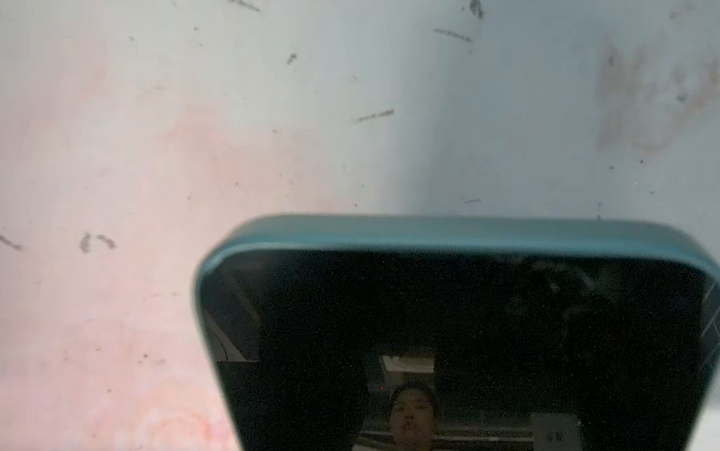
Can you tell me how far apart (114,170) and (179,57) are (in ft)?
0.10

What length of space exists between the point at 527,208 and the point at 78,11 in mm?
115

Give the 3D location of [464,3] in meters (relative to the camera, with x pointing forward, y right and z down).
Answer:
(0.098, 0.025, -0.047)

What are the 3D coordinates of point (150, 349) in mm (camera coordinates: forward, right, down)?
(128, -54, 32)

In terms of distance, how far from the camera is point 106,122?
0.12 metres

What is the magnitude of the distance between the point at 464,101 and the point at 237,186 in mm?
59

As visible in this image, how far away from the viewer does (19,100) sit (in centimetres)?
12.8

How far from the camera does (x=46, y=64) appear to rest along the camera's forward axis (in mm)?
125

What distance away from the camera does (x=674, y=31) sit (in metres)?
0.09

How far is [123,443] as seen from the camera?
0.13 meters

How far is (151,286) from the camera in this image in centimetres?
12.6

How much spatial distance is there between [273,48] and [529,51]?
0.06 metres

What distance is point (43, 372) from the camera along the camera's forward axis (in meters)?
0.14

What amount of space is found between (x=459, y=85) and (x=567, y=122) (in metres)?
0.03

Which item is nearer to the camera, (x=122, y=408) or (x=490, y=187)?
(x=490, y=187)

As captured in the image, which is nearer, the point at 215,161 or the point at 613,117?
the point at 613,117

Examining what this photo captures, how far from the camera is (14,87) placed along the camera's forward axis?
0.419 ft

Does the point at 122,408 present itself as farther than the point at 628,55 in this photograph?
Yes

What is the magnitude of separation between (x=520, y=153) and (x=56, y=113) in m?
0.11

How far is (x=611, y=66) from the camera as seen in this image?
0.296 ft

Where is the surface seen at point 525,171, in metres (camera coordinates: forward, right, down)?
(0.097, 0.040, -0.012)
